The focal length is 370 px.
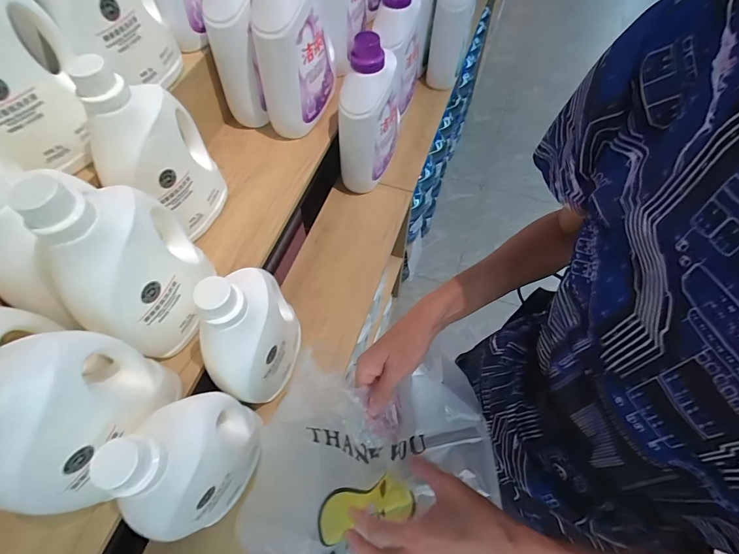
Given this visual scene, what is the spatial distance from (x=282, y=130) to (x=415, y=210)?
1.422 feet

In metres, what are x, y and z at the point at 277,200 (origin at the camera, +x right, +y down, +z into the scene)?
(-0.195, -0.162, 0.786)

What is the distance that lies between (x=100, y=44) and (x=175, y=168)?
213 mm

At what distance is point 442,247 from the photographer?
1688 mm

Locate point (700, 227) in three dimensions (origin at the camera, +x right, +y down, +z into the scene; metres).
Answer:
(0.181, -0.027, 0.204)

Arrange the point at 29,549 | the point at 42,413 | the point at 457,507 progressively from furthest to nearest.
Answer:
1. the point at 29,549
2. the point at 42,413
3. the point at 457,507

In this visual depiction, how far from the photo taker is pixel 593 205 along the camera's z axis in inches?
11.19

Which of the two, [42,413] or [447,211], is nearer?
[42,413]

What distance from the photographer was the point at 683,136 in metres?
0.21

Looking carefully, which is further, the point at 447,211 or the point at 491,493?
the point at 447,211

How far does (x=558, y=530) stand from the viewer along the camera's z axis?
1.485 feet

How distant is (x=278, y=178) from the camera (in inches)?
31.89

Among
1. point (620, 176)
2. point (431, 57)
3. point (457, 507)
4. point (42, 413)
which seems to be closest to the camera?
point (620, 176)

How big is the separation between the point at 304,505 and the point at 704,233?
18.38 inches

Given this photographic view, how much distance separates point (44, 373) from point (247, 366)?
0.23 metres

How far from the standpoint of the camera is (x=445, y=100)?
112.6cm

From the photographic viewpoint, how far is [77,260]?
0.42m

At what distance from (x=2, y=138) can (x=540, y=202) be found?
6.045 ft

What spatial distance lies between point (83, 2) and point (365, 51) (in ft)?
1.50

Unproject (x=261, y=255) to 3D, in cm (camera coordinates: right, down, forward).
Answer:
(-21.2, -4.3, 72.9)

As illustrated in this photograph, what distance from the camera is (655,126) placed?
0.23 meters

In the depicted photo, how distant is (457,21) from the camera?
3.326ft

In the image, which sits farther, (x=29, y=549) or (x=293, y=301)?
(x=293, y=301)
